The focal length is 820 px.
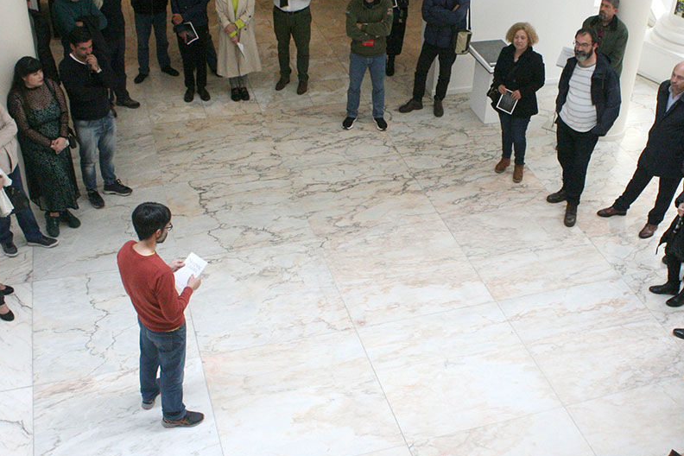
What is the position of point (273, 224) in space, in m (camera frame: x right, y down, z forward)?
(-0.57, -0.03, 6.93)

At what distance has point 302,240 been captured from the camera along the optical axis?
266 inches

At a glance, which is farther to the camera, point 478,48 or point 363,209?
point 478,48

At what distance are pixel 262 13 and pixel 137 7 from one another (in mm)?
2486

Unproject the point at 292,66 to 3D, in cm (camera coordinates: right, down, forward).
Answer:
(-57, -188, 950)

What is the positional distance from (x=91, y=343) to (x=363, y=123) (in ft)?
12.5

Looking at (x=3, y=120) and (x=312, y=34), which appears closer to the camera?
(x=3, y=120)

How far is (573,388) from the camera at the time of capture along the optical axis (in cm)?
545

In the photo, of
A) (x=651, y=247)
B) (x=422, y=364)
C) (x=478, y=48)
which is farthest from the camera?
(x=478, y=48)

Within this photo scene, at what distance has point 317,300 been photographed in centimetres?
615

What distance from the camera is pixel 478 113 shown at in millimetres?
8607

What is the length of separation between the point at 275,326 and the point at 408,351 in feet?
3.19

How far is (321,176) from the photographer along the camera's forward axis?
7564mm

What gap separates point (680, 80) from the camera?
19.3ft

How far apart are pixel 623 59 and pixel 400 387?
4.24 m

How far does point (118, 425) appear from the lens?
5178 mm

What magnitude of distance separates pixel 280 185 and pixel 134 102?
217 cm

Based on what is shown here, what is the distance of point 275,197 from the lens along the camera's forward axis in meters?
7.27

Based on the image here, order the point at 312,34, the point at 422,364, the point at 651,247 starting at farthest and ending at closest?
the point at 312,34 > the point at 651,247 > the point at 422,364

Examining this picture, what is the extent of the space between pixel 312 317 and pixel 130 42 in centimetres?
552

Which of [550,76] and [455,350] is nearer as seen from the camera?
[455,350]

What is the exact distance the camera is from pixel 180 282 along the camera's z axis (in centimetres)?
449

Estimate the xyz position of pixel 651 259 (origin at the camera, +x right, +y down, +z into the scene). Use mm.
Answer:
(2544, 261, 6628)
